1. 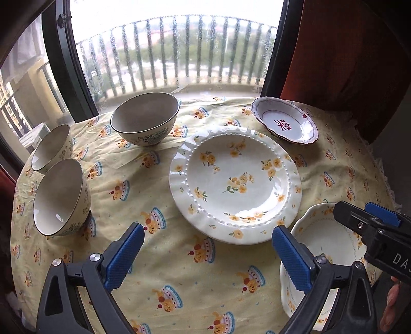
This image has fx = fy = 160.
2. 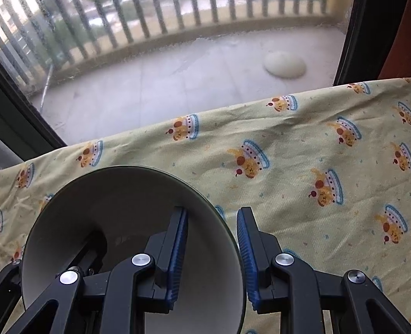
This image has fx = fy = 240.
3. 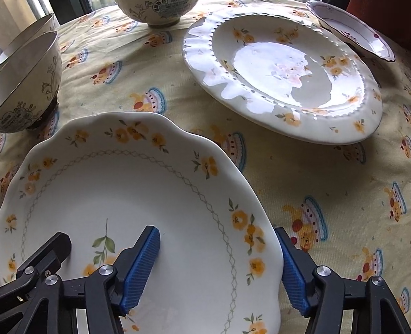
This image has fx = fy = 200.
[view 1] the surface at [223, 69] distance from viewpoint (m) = 0.478
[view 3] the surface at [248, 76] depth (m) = 0.170
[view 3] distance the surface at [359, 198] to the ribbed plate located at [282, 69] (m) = 0.146
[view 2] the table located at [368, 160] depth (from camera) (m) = 0.213
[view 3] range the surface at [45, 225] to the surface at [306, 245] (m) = 0.199
